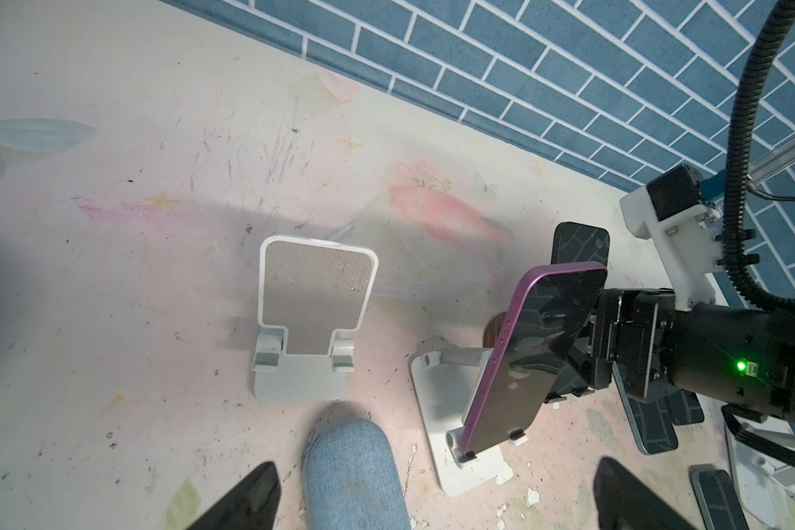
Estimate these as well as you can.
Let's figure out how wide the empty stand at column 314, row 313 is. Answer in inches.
It's about 2.6 inches across.
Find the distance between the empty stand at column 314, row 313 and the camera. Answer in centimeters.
Maybe 21.4 centimeters.
